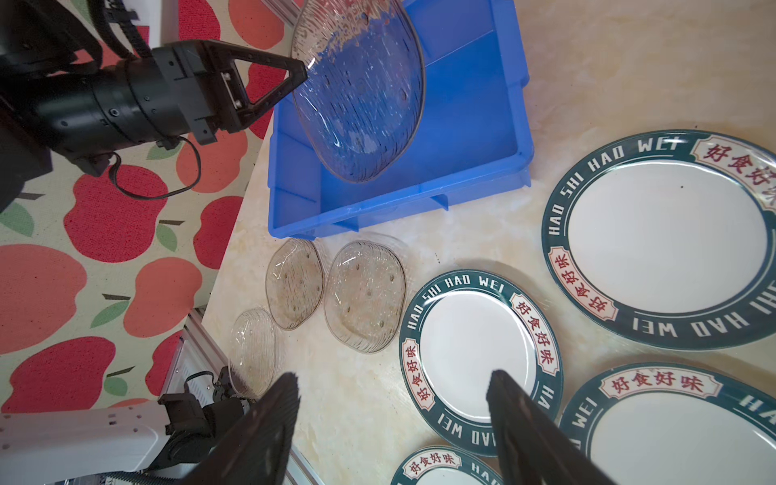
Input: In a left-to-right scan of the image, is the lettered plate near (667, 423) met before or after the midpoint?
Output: after
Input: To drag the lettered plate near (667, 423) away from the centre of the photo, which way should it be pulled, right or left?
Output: right
